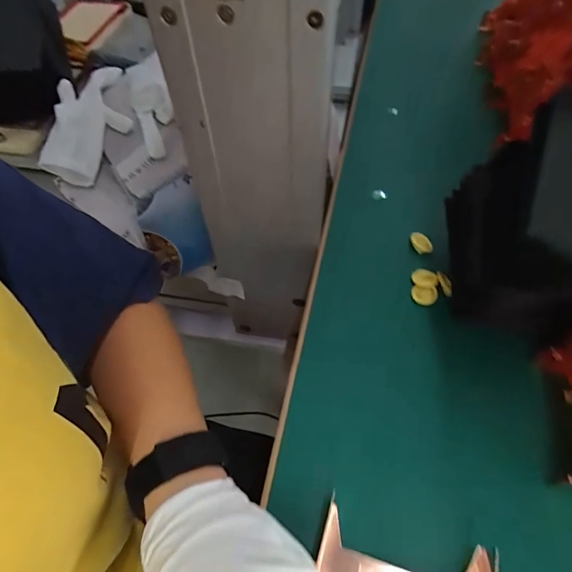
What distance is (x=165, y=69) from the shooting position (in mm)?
242

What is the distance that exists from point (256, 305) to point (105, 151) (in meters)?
0.26

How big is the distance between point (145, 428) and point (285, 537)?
0.357 ft

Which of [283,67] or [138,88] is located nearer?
[283,67]

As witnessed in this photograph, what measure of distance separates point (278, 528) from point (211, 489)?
0.147ft

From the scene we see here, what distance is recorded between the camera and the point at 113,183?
1.566 feet

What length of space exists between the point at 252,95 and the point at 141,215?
0.475 ft

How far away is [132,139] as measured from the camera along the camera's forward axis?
0.47 meters

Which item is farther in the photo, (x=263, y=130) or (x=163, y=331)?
(x=263, y=130)

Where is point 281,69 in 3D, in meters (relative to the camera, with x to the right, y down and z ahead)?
(-0.003, -0.126, 0.230)

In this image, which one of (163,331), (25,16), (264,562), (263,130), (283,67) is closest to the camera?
(264,562)

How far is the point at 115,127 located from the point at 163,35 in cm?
28.4

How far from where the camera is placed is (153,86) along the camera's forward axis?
18.73 inches

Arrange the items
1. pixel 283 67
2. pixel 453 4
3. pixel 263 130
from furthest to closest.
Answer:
1. pixel 453 4
2. pixel 263 130
3. pixel 283 67

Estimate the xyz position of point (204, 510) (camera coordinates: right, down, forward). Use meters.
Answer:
(-0.044, 0.122, 0.216)

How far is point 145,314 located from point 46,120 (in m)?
0.30

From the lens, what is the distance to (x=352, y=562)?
0.22 m

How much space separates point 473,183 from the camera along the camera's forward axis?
28.1 cm

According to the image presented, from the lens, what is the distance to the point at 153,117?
477 millimetres

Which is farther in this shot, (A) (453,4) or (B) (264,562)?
(A) (453,4)

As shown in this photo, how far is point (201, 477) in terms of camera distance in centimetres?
23.4

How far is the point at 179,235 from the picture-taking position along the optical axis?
1.234 feet

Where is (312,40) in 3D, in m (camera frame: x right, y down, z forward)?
(0.024, -0.224, 0.361)
